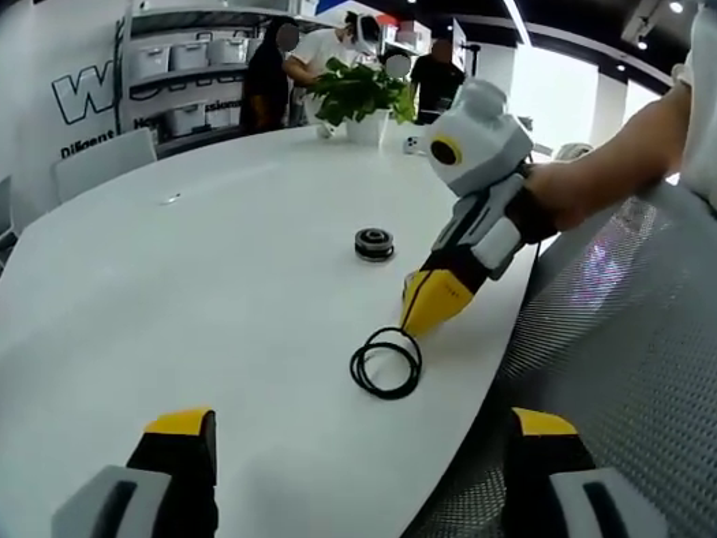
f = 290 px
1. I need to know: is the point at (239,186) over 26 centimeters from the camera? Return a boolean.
true
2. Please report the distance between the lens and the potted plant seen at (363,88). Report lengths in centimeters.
Estimated at 76.1 centimeters.
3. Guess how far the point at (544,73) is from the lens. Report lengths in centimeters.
Estimated at 351.6 centimeters.
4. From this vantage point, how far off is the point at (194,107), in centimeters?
Looks like 177.4 centimeters.
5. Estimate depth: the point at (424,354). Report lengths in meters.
About 0.201 meters.
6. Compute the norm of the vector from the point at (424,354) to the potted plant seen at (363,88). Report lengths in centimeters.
Around 83.6 centimeters.
